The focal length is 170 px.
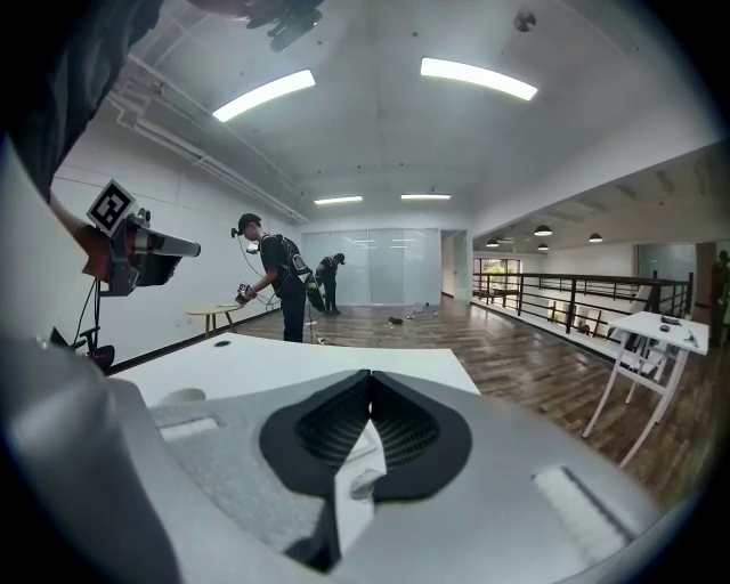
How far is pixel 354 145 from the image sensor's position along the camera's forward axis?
2726 millimetres

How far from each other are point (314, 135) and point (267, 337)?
3470 mm

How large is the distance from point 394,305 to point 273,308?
10.281ft

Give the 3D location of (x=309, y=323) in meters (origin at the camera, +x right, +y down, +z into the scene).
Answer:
(-1.148, 0.573, 3.121)

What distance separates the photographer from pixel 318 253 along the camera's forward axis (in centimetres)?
482.7

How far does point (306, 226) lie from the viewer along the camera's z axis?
477.4cm

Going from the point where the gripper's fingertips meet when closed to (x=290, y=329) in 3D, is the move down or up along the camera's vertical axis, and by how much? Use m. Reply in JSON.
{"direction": "down", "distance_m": 0.273}

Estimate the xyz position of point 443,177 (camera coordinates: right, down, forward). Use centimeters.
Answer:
(167.9, -270.0, 346.8)

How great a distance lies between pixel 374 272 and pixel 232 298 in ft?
11.142

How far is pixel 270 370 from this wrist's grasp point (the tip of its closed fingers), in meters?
0.386

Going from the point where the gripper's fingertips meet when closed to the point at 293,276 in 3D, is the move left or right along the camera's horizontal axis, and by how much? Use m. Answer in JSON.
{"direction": "left", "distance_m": 0.644}

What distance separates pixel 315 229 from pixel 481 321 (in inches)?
187.40

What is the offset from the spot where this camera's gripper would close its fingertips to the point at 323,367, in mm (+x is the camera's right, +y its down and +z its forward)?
(-111, 133, 297)

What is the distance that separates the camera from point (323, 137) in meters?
2.423

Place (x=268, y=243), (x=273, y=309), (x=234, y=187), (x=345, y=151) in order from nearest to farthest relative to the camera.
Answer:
(x=268, y=243)
(x=234, y=187)
(x=345, y=151)
(x=273, y=309)

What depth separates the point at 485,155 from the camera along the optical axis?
8.750ft

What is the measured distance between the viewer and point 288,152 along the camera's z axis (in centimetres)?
266.5

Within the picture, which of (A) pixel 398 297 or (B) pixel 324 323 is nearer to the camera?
(B) pixel 324 323

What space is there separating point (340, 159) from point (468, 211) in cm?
362.8

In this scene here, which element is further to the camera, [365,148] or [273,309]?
[273,309]

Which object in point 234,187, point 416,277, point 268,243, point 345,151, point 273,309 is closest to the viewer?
point 268,243

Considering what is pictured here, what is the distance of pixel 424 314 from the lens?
12.288 ft

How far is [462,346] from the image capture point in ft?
6.600

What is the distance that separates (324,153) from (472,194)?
13.083 ft

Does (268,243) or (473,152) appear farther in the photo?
(473,152)

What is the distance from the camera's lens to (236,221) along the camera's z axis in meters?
2.634

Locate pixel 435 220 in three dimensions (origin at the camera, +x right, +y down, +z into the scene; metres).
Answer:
(1.752, -1.978, 4.421)
